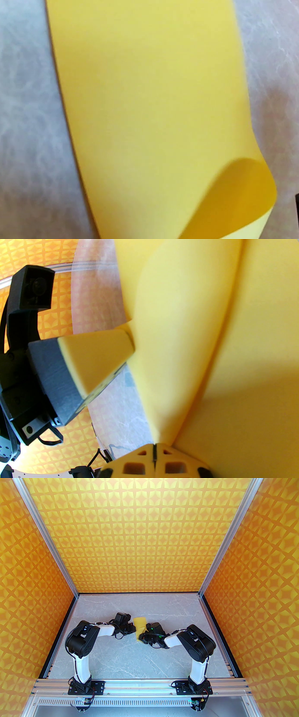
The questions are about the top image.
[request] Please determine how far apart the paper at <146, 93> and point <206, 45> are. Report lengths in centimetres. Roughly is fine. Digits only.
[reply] 4
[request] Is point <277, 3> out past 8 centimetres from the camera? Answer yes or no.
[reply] yes
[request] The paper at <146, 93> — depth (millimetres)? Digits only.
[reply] 86
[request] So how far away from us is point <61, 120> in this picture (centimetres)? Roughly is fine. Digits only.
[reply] 7
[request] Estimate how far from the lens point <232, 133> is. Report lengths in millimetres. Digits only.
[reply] 121
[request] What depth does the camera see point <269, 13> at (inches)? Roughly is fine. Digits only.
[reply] 7
